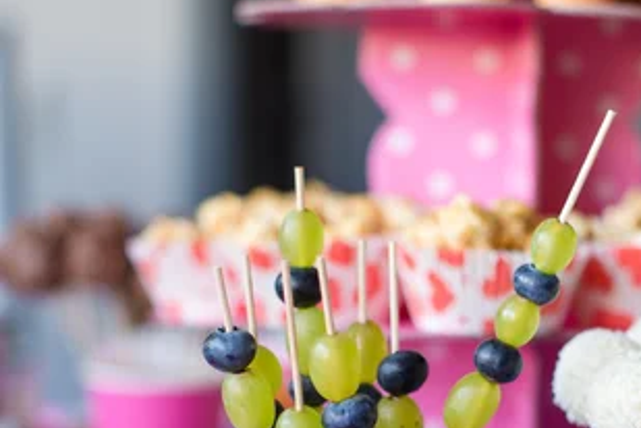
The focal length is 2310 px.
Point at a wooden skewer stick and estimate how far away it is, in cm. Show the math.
Position in the image: (293, 337)
Opposite edges: (285, 262), (299, 410)
Size in pixels = √((299 − 285)² + (410 − 262)²) = 149 px
True size ≈ 4.9 cm
Depth = focal length × true size ÷ size in pixels = 2310 × 4.9 ÷ 149 = 76.0 cm
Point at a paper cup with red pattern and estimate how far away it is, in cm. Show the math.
Position in the image: (198, 279)
Opposite edges: (140, 275), (386, 283)
Size in pixels = √((386 − 140)² + (283 − 275)²) = 246 px
True size ≈ 10.9 cm
Depth = focal length × true size ÷ size in pixels = 2310 × 10.9 ÷ 246 = 102.4 cm
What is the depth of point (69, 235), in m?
1.305
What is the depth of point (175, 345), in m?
1.311
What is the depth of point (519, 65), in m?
1.027
